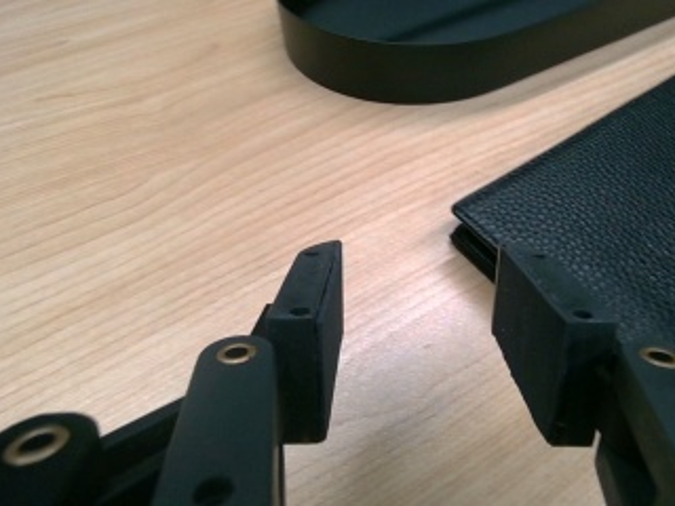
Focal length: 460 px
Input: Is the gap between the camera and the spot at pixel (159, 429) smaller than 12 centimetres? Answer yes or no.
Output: Yes
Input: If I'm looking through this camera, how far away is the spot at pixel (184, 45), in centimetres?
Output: 27.4 centimetres or so.
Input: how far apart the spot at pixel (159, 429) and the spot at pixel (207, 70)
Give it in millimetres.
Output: ~230 millimetres
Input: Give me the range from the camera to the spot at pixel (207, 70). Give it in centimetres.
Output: Somewhere near 25.4 centimetres.
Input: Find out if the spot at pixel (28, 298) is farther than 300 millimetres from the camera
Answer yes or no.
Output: No
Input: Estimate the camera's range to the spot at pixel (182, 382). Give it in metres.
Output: The spot at pixel (182, 382) sits about 0.143 metres away.
